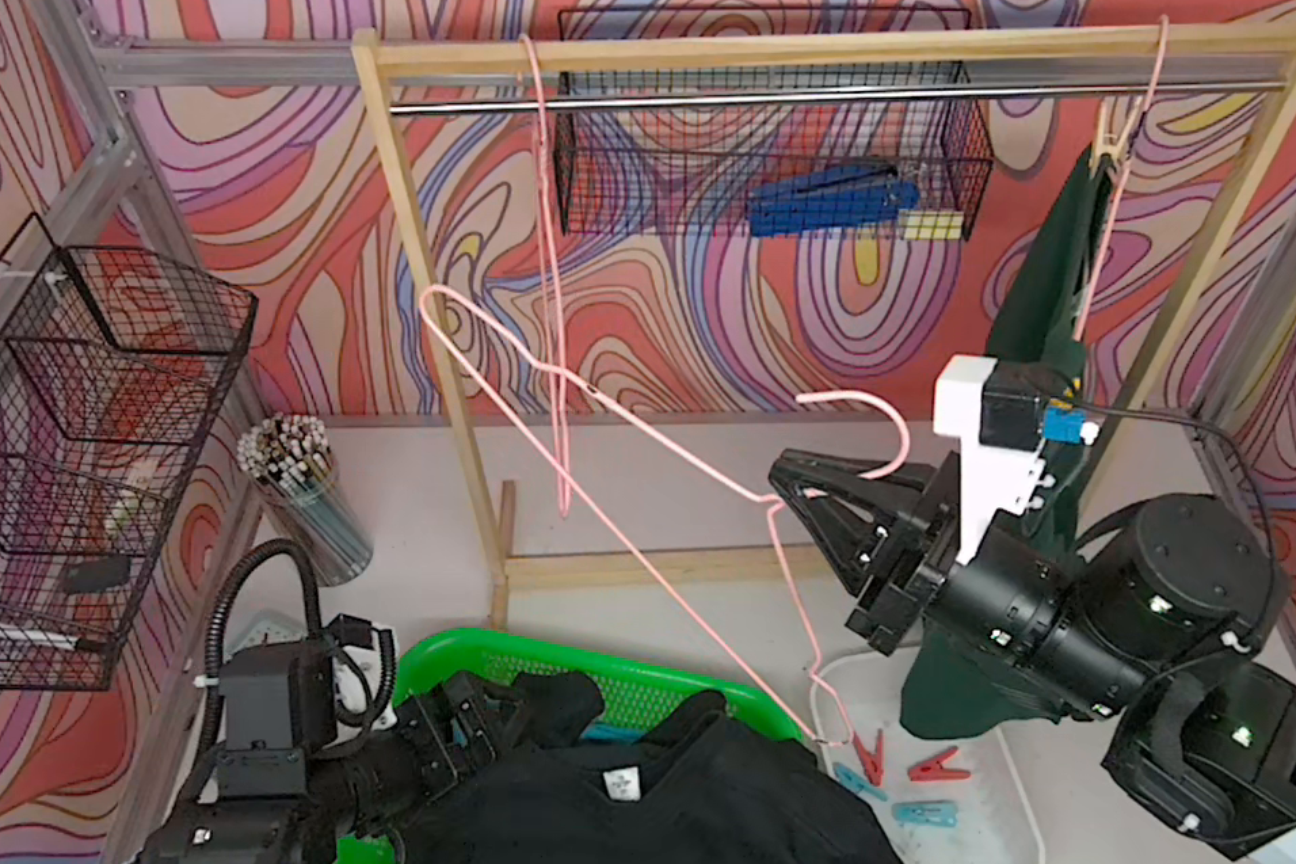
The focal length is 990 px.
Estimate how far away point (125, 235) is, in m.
0.990
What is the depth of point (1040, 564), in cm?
48.5
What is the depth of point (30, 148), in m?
0.847
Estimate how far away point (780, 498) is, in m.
0.527
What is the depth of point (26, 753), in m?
0.842
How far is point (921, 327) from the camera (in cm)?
117.9
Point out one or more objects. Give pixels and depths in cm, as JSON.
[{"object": "blue item in basket", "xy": [808, 202], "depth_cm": 83.6}]
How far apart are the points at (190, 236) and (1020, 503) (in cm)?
95.2
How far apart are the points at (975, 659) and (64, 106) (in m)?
0.924
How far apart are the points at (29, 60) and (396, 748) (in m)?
0.678
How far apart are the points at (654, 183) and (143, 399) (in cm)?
56.3
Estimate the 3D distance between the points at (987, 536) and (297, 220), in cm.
86.6
